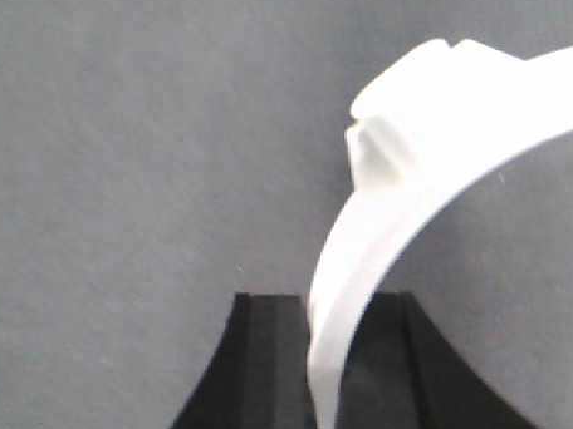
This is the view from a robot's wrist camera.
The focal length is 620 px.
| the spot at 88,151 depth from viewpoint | 36.7 cm. |
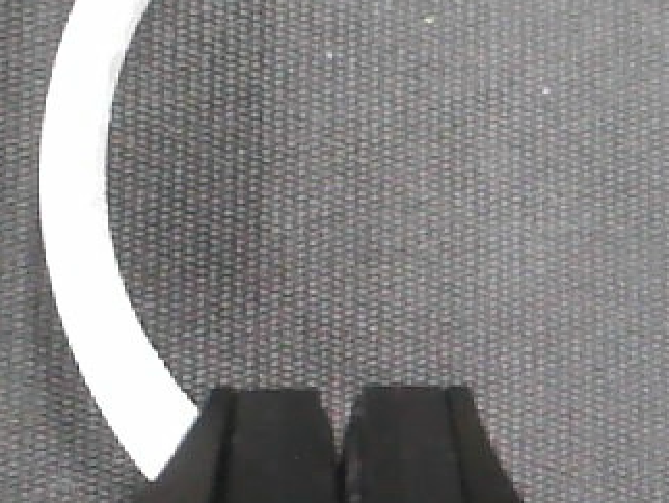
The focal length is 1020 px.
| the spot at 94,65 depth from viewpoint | 19.1 cm. |
